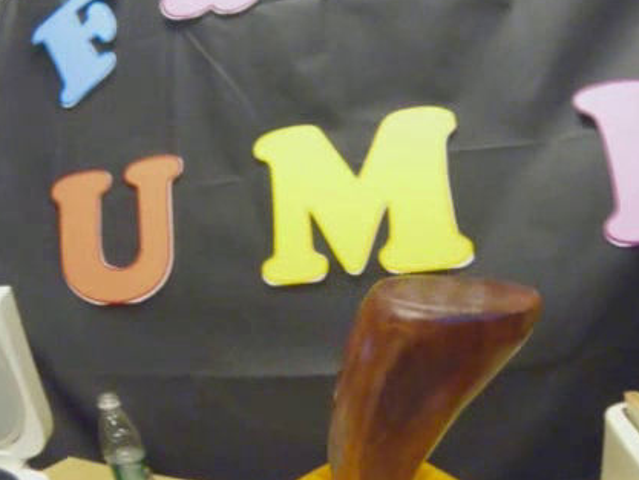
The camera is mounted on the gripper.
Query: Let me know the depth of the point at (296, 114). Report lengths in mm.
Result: 846 millimetres
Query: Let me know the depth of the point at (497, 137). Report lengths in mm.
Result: 728 millimetres
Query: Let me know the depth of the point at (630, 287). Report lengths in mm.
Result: 631 millimetres
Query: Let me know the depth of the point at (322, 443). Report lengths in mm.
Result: 779 millimetres
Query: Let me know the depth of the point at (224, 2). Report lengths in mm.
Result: 873 millimetres
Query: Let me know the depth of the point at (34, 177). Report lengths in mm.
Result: 902 millimetres
